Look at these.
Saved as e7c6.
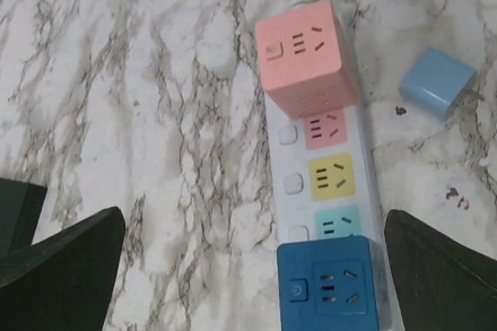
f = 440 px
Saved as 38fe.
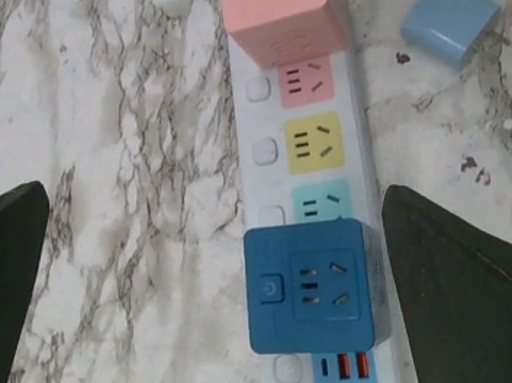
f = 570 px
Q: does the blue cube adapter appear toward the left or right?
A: right
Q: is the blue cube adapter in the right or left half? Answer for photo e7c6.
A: right
